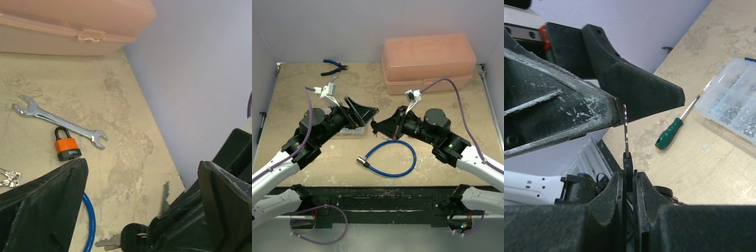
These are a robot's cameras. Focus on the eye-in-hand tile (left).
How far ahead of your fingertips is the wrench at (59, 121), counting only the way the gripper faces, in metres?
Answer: The approach depth from the fingertips to the wrench at (59, 121) is about 0.250 metres.
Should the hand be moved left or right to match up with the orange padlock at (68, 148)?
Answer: Horizontally, the orange padlock at (68, 148) is offset from the gripper to the left.
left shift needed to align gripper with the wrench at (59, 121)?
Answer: Yes.
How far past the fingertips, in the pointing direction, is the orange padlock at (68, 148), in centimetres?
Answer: The fingertips would draw even with the orange padlock at (68, 148) after a forward move of 18.9 centimetres.
